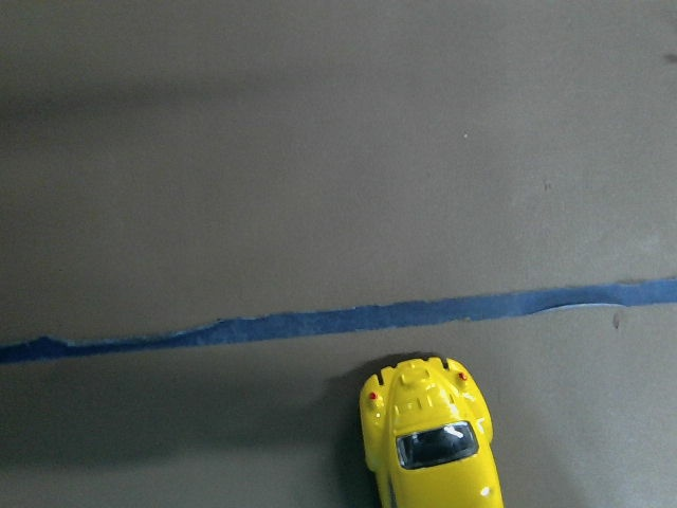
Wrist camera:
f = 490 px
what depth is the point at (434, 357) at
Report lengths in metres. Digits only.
0.191
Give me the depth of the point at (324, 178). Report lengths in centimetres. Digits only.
18.2
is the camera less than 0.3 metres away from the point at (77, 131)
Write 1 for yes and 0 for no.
1
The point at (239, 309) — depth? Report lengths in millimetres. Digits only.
184
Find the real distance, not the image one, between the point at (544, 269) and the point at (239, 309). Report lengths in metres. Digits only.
0.119
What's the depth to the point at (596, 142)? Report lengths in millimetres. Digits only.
188
